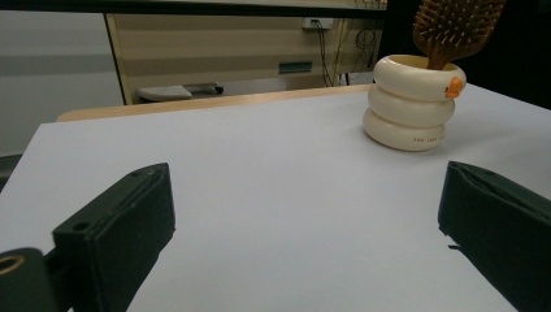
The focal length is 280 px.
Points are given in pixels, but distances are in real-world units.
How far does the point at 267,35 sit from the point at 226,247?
1.439m

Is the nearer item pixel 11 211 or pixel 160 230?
pixel 160 230

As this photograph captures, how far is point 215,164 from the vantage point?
0.297 m

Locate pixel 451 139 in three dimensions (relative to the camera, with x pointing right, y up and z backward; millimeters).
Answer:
(241, 23, -384)

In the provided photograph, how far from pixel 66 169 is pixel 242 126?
0.649 ft

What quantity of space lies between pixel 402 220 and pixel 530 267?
188 mm

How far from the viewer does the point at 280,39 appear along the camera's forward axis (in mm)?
1507

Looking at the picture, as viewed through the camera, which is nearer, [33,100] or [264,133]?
[264,133]

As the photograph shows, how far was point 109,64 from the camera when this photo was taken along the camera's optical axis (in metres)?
1.206

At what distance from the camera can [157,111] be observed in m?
0.440

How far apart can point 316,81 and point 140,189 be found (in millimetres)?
1740

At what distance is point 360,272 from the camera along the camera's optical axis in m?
0.195

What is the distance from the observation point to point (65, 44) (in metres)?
1.102

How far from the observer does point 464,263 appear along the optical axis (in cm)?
20.5

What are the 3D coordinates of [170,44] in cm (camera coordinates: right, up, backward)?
(-48.5, 51.5, -129.7)

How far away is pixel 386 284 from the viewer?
18.8cm
